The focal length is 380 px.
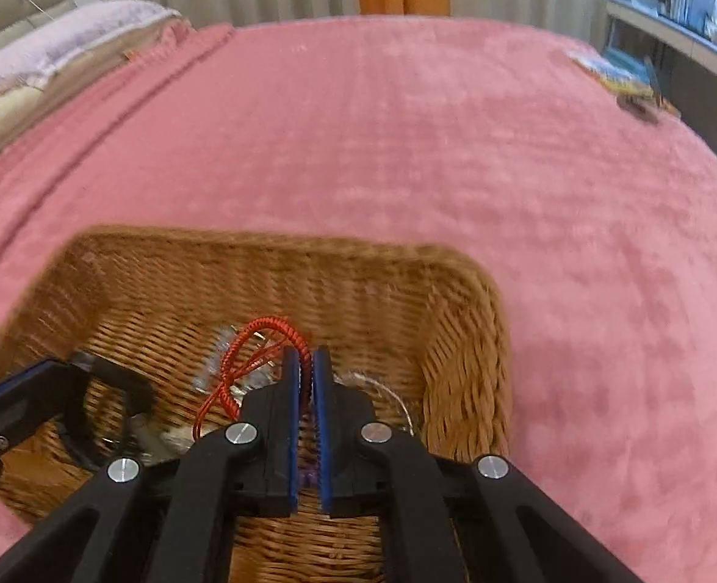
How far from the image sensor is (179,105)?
519 millimetres

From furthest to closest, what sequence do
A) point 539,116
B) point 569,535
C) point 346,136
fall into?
point 539,116, point 346,136, point 569,535

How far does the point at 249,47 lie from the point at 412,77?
488 mm

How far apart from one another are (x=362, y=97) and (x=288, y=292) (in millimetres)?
376

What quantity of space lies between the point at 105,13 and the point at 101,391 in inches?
43.96

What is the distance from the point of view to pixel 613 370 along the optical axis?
0.662ft

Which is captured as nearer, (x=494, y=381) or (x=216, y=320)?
(x=494, y=381)

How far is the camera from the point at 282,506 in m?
0.067

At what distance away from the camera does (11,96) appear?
0.422m

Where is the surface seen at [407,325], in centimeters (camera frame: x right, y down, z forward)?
(2.7, 1.9, 20.6)

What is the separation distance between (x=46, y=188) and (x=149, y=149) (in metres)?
0.165

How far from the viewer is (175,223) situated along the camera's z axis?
31.1 cm

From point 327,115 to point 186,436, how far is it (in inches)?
15.97

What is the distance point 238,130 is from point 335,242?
320mm

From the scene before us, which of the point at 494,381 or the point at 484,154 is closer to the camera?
the point at 494,381

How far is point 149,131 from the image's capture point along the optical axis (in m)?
0.460

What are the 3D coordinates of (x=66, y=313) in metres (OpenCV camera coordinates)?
(-0.203, 0.019, 0.207)

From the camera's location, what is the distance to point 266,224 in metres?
0.300

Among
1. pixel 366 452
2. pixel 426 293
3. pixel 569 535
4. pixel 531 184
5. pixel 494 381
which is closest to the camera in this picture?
pixel 569 535

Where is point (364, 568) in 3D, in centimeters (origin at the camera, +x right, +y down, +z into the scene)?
(0.8, 12.8, 14.0)

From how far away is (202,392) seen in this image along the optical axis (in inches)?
7.57

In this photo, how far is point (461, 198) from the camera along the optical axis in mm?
313

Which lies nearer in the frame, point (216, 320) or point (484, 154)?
point (216, 320)
